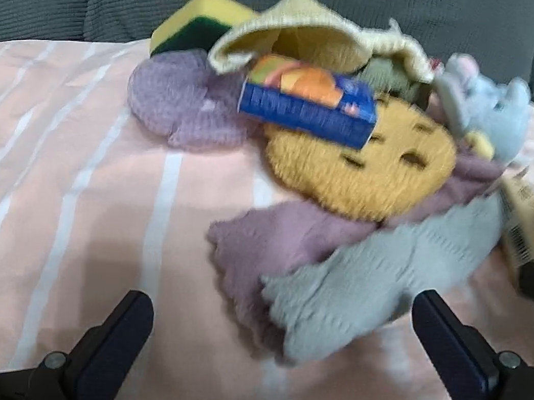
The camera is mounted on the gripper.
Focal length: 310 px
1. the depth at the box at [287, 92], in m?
0.150
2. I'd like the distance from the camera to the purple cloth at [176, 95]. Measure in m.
0.169
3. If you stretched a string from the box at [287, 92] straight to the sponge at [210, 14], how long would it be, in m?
0.095
